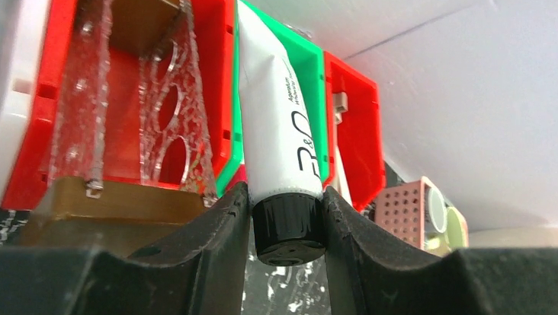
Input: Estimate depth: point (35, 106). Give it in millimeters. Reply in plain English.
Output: Measured from the camera, point (35, 106) is 162 millimetres away.
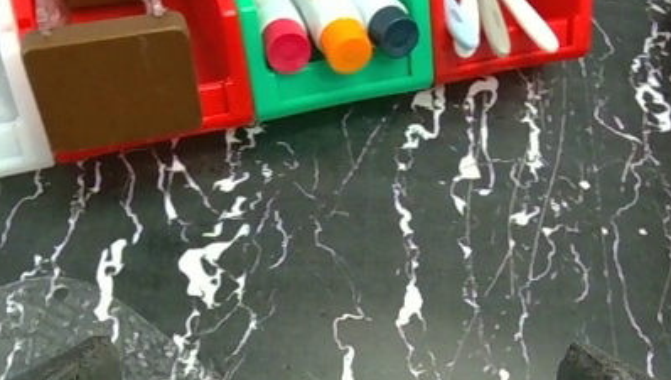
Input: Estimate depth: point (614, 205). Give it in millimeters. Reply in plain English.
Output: Measured from the camera, point (614, 205) is 485 millimetres away.
